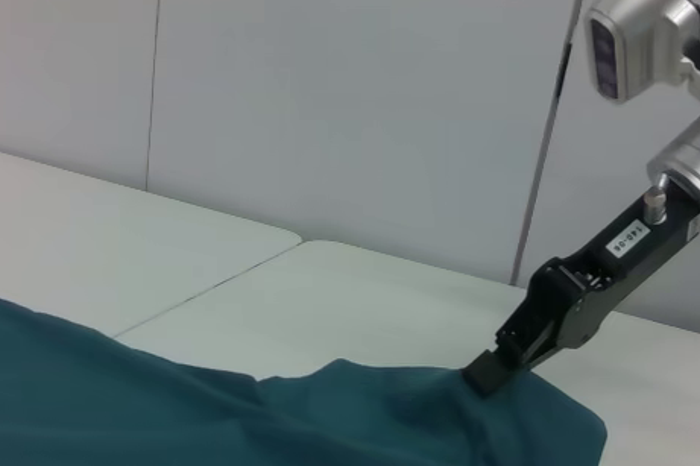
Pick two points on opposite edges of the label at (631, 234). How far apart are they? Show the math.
Physical size ~ 2.2 cm
Edges: (612, 252), (643, 225)
Apparent size = sqrt((643 - 612)**2 + (252 - 225)**2) = 41 px
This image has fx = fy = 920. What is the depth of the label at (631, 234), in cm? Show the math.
Depth = focal length * physical size / apparent size = 920 * 2.2 / 41 = 49.4 cm
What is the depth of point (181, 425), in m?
0.500
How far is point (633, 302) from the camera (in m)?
0.780
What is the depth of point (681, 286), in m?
0.759
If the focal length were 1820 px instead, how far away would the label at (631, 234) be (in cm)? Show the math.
Depth = focal length * physical size / apparent size = 1820 * 2.2 / 41 = 97.7 cm
